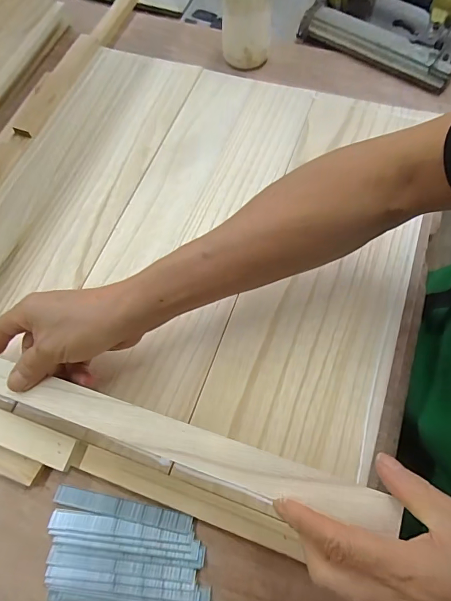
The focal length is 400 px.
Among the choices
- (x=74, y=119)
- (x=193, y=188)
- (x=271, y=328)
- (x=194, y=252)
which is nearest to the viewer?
(x=194, y=252)

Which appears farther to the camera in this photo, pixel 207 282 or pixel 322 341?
pixel 322 341

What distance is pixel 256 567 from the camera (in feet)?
0.969

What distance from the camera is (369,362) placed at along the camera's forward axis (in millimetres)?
354

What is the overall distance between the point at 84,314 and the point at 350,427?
0.230 meters

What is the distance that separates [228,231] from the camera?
0.289 metres

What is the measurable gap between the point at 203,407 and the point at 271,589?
14.5 cm

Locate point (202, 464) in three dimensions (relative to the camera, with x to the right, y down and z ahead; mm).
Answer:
(-15, 113, 267)

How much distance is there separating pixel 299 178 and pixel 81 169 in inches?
11.61

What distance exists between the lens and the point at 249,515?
297 mm

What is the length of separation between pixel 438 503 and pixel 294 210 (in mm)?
201

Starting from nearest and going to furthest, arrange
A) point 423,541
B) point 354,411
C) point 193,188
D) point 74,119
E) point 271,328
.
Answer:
point 423,541 < point 354,411 < point 271,328 < point 193,188 < point 74,119

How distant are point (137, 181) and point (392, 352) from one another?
1.073 ft

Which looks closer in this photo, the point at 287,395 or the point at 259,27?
the point at 287,395

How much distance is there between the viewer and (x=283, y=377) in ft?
1.154

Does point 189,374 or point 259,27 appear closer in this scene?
point 189,374

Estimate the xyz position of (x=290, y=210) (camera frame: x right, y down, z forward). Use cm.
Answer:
(4.6, -6.1, 28.2)

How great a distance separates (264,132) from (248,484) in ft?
1.297

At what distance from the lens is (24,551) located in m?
0.312

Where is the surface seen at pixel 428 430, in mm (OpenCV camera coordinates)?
(189, 122, 362)

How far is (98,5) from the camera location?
2.212 ft

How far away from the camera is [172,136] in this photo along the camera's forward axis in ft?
1.608

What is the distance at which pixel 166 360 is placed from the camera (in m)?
0.360
